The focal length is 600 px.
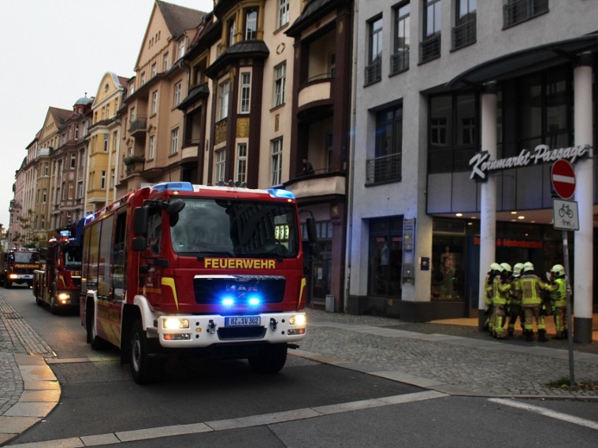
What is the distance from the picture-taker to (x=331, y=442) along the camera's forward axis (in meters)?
5.58

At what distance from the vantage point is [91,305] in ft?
39.0

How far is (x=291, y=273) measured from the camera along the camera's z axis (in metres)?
8.42

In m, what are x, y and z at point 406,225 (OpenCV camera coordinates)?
(3.28, 0.05, 18.27)

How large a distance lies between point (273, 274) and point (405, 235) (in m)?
10.7

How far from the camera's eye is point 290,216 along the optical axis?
28.8 feet

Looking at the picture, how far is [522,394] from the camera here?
7889 millimetres

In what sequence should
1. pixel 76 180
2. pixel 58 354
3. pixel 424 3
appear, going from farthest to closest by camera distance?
pixel 76 180 > pixel 424 3 > pixel 58 354

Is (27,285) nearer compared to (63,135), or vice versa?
(27,285)

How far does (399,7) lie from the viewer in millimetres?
19813

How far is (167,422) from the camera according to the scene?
20.6 feet

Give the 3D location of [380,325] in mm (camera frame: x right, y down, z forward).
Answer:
(2327, 2887, 17068)

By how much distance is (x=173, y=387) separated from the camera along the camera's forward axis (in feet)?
26.5

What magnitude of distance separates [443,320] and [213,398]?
11.9 metres

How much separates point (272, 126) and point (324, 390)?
19999mm

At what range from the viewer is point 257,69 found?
92.0ft

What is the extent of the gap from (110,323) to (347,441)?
555cm

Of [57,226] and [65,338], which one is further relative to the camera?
[57,226]

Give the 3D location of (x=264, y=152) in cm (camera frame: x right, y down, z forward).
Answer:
(-158, -326, 2737)

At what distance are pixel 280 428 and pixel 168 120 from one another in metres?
35.9

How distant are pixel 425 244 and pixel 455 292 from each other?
196cm

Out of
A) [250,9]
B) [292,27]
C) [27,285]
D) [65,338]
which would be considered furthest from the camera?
[27,285]

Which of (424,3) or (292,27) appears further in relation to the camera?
(292,27)
